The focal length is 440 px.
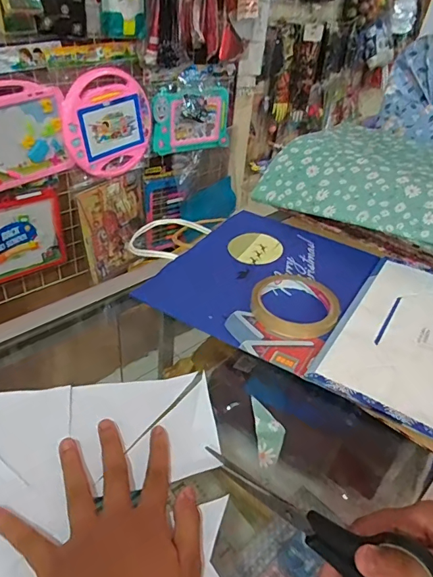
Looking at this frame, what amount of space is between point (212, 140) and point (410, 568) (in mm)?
1438

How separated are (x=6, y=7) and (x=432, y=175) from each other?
0.878 meters

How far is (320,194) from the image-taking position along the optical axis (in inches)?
24.21

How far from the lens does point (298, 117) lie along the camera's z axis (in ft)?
7.154

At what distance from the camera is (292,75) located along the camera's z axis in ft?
6.460

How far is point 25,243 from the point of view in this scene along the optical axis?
122.6 cm

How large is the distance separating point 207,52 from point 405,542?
1.322m

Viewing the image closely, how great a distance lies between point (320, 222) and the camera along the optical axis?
25.33 inches

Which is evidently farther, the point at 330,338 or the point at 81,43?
the point at 81,43

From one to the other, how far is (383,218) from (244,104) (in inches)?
47.00

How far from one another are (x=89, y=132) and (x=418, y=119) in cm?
80.9

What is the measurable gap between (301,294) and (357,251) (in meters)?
0.138

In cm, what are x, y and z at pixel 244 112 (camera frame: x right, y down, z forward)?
(10.3, -64.6, 162.0)

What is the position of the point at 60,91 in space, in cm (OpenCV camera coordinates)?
(-38.4, -48.5, 108.6)

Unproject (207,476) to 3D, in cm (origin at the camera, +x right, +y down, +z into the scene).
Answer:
(-1.1, 22.9, 53.6)

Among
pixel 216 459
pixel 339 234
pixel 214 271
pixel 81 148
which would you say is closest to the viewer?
pixel 216 459

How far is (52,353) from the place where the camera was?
141.4 centimetres

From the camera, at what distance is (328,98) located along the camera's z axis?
2.276m

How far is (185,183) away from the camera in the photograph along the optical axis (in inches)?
59.71

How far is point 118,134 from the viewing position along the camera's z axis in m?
1.241

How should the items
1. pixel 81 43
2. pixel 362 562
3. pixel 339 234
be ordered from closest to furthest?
pixel 362 562 < pixel 339 234 < pixel 81 43

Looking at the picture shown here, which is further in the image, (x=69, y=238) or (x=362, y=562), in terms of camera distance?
(x=69, y=238)

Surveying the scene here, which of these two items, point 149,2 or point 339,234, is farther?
point 149,2
